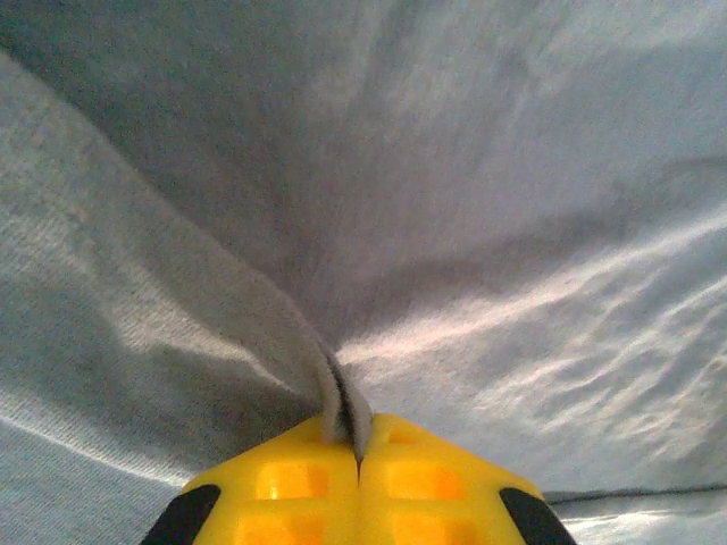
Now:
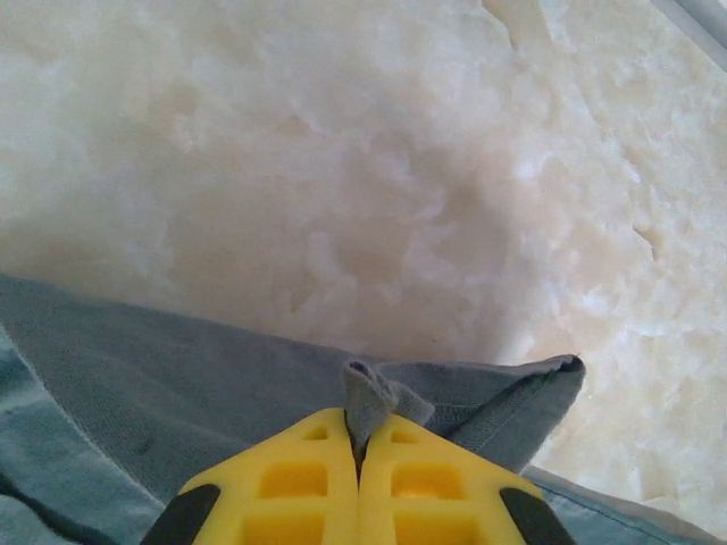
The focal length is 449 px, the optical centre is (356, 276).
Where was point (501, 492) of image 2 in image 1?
on the gripper
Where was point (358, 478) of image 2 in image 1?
on the gripper
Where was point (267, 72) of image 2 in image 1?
out of view
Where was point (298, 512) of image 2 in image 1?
on the gripper
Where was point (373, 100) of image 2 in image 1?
out of view
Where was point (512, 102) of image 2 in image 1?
out of view
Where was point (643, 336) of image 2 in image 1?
out of view
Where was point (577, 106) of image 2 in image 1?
out of view
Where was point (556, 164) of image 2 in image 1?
out of view
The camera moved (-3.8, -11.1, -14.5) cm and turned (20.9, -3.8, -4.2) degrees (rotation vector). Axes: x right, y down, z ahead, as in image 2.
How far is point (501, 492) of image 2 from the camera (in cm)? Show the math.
In image 1: it moves with the camera, so can't triangulate
Depth ≈ 6.3 cm
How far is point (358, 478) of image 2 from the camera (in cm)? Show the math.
In image 1: it moves with the camera, so can't triangulate
Depth ≈ 6.7 cm
